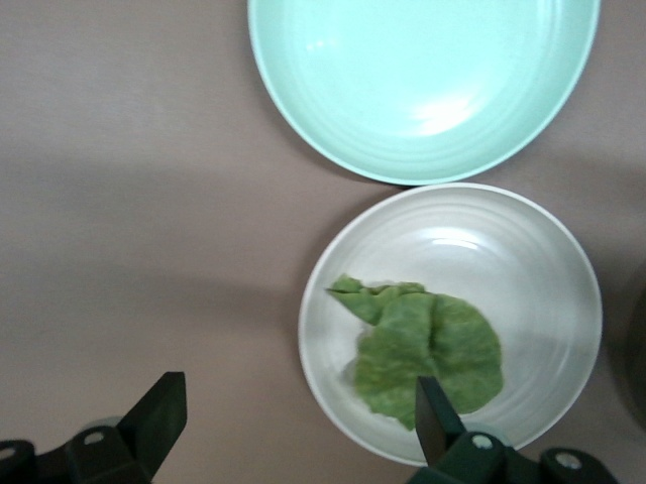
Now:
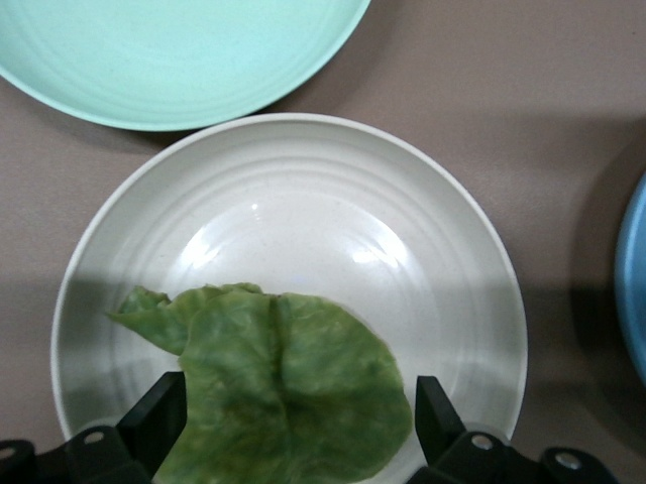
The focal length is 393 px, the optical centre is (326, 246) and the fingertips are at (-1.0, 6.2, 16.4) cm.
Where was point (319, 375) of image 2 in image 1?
[457, 350]
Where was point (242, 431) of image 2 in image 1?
[406, 376]
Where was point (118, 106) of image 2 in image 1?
[351, 148]
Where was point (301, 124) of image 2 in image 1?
[485, 191]
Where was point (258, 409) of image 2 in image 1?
[418, 365]
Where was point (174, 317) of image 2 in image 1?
[372, 300]
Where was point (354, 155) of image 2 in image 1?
[511, 212]
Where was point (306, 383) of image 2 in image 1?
[447, 353]
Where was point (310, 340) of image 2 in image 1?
[456, 328]
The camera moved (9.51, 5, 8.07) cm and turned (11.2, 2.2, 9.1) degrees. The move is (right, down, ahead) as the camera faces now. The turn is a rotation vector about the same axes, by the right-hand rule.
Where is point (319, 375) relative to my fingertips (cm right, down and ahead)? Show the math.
In image 1: (457, 350)
Lens distortion: small
With the camera's turn undone = (457, 350) rotated by (-11.2, -2.2, -9.1) degrees = (471, 413)
Disparity in x = 471 − 319 = 152 px
Pixels from centre = 471 − 326 = 145 px
Depth = (focal length × move right − pixels from centre × move ahead) / disparity = (393 × 9.51 − 145 × 8.07) / 152 = (3737.43 − 1170.15) / 152 = 2567.28 / 152 = 16.9 cm
Right of the camera = (x − centre x) × depth / focal length = (319 − 326) × 16.9 / 393 = -0.3 cm
Down from the camera = (y − centre y) × depth / focal length = (375 − 246) × 16.9 / 393 = 5.5 cm
From the fingertips = (right, down, depth) − fingertips = (-0.3, 5.5, 16.9) − (-1.0, 6.2, 16.4) = (0.7, -0.7, 0.5) cm
Between the fingers? maybe
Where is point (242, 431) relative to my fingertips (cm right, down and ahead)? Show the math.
In image 1: (406, 376)
Lens distortion: small
With the camera's turn undone = (406, 376) rotated by (-11.2, -2.2, -9.1) degrees = (424, 452)
Disparity in x = 424 − 242 = 182 px
Pixels from centre = 424 − 326 = 98 px
Depth = (focal length × move right − pixels from centre × move ahead) / disparity = (393 × 9.51 − 98 × 8.07) / 182 = (3737.43 − 790.86) / 182 = 2946.57 / 182 = 16.2 cm
Right of the camera = (x − centre x) × depth / focal length = (242 − 326) × 16.2 / 393 = -3.5 cm
Down from the camera = (y − centre y) × depth / focal length = (431 − 246) × 16.2 / 393 = 7.6 cm
From the fingertips = (right, down, depth) − fingertips = (-3.5, 7.6, 16.2) − (-1.0, 6.2, 16.4) = (-2.5, 1.4, -0.2) cm
Between the fingers? maybe
